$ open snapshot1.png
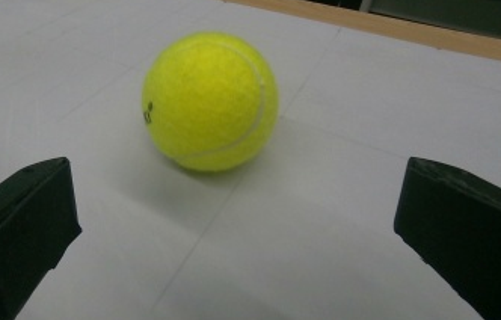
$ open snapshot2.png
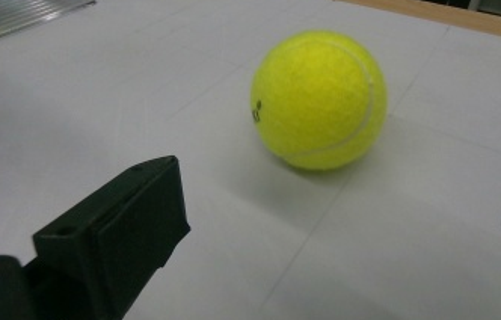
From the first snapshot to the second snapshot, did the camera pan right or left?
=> left
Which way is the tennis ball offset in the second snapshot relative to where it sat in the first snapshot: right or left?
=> right
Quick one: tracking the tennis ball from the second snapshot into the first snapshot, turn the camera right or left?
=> left
